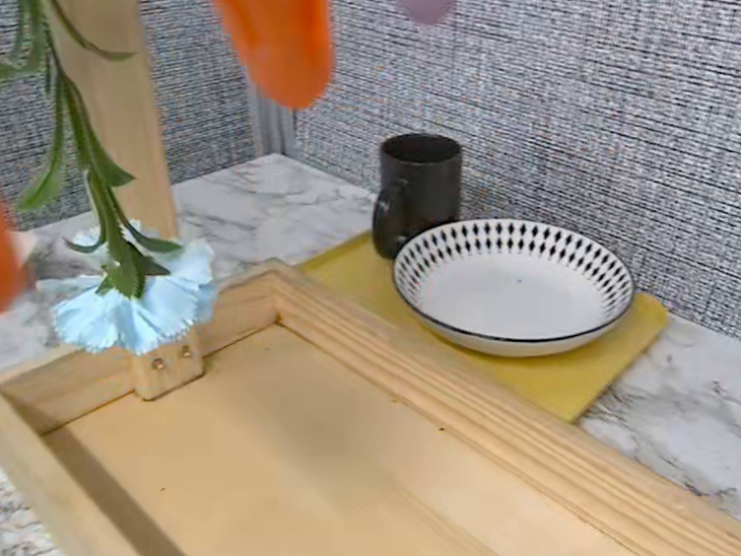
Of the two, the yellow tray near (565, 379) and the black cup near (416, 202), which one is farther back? the black cup
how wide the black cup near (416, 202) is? around 7.9 centimetres
